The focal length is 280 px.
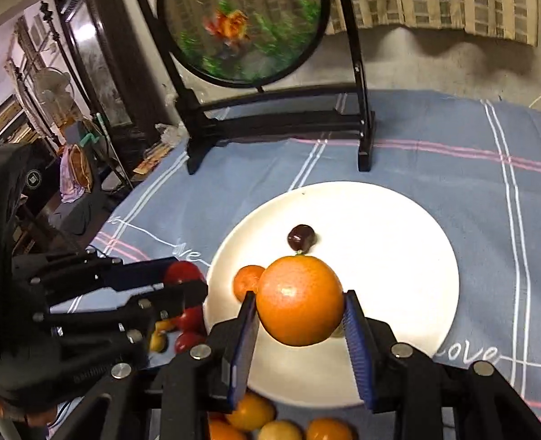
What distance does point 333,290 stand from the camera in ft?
0.343

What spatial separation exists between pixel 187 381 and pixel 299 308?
51 millimetres

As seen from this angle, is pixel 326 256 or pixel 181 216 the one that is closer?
pixel 326 256

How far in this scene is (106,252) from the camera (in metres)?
0.447

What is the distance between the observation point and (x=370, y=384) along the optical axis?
2.54 inches

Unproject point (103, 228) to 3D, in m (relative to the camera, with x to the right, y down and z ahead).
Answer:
(-0.341, 0.015, 0.494)

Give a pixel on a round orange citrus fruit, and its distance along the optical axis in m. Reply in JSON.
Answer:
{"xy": [301, 300], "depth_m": 0.100}

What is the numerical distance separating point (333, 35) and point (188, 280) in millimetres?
1016

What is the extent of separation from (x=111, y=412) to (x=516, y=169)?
450 millimetres

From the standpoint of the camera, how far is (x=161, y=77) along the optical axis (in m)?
1.388

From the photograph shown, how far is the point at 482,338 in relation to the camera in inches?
6.98

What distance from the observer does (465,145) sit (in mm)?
331

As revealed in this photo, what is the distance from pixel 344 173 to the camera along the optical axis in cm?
39.8

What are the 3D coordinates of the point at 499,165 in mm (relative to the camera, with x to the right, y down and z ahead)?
(313, -80, 283)

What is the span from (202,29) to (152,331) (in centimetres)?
44.9

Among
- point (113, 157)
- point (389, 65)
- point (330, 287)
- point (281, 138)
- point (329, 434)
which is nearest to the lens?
point (330, 287)

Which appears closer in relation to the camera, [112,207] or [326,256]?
[326,256]

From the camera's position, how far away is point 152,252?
16.00 inches
